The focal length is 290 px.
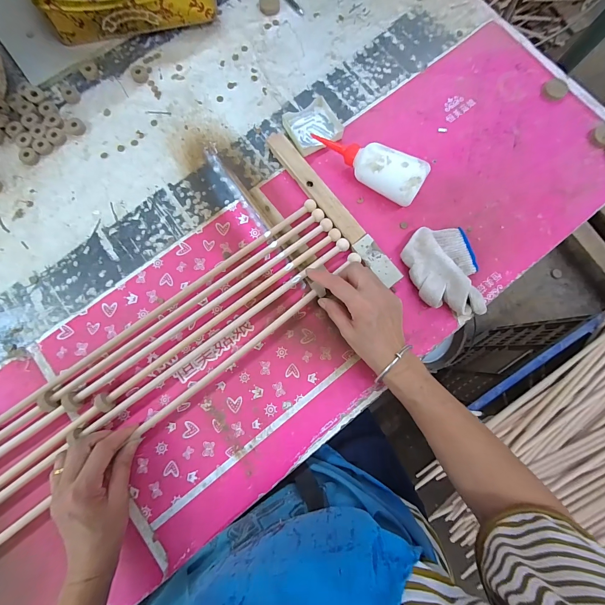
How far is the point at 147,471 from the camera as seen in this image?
1.230 ft

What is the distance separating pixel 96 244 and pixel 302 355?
347 millimetres

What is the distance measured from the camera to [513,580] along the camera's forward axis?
0.213 meters

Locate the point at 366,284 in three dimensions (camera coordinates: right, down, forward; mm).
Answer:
(77, -21, 347)

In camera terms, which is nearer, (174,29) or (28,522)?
(28,522)

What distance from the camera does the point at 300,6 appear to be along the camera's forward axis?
50.0 cm

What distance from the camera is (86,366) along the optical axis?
0.394 m

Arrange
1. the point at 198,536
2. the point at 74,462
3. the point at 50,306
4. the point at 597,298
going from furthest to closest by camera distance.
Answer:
1. the point at 597,298
2. the point at 50,306
3. the point at 198,536
4. the point at 74,462

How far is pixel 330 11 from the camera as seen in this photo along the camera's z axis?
498 mm

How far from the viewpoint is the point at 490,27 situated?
490 millimetres

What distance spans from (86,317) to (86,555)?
0.913ft

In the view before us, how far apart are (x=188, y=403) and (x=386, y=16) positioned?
71.0 centimetres

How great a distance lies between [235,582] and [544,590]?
0.217m

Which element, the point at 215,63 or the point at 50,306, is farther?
the point at 215,63

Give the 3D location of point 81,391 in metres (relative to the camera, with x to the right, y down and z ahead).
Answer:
(-0.292, 0.117, 0.380)

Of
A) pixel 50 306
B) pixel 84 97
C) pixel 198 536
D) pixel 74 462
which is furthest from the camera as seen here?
pixel 84 97

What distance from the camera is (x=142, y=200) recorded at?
440 mm

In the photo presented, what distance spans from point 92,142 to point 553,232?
72.3 centimetres

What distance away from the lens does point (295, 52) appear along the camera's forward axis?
487 millimetres

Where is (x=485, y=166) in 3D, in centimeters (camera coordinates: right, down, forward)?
(28.8, -21.4, 45.3)

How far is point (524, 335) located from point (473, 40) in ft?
2.388

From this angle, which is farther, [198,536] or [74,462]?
[198,536]

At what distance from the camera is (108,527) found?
1.022 ft
